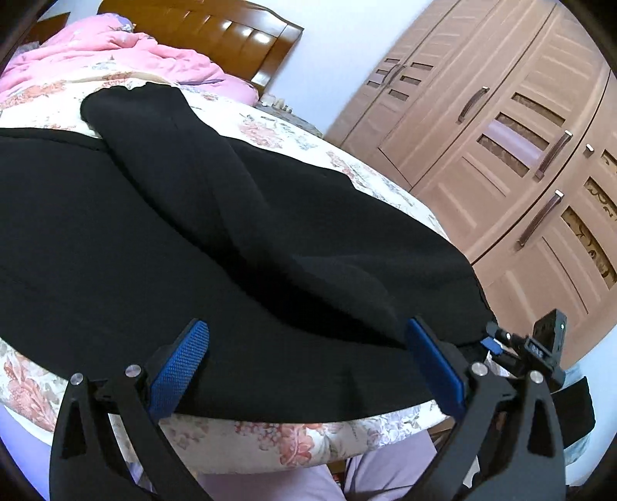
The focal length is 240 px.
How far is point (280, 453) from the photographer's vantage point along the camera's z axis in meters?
0.11

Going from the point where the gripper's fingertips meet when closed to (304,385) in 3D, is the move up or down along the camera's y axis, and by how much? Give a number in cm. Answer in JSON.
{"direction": "down", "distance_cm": 5.1}

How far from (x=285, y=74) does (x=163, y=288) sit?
187.6 centimetres

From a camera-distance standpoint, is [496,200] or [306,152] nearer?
[306,152]

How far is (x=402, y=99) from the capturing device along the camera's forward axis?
100.7 cm

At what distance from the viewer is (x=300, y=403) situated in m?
0.13

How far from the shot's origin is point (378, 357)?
0.613 feet

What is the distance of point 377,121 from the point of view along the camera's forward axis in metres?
1.17

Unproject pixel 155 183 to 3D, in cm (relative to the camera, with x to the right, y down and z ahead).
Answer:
(-11.7, -5.5, 15.1)

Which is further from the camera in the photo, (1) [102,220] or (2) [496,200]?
(2) [496,200]

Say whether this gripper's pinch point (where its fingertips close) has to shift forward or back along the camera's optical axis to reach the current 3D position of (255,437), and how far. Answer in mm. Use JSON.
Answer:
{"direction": "back", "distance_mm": 23}

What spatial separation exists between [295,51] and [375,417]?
6.459 feet

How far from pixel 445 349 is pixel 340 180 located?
27.6 cm

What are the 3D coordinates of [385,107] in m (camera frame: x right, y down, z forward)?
(0.450, -0.840, 1.124)

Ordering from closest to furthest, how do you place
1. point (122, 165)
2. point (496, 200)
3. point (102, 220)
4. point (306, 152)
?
point (102, 220), point (122, 165), point (306, 152), point (496, 200)

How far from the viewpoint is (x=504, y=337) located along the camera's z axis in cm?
24.5

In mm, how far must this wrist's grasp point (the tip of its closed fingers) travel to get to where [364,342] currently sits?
86

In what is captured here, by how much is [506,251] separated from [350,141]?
117.9 centimetres

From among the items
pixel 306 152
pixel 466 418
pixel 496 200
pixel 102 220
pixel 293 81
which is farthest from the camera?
pixel 293 81

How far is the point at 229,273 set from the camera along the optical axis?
0.16m

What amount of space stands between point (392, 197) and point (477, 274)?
1.073 feet

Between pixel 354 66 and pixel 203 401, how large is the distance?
202.0 centimetres

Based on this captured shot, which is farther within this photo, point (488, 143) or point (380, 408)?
point (488, 143)

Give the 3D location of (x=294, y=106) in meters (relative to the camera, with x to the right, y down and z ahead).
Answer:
(-0.102, -1.167, 1.614)

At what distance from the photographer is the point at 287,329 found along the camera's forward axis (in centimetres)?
16.0

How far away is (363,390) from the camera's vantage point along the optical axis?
0.522ft

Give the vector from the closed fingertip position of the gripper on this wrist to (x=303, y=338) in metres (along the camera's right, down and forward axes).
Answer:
(-0.002, 0.024, 0.031)
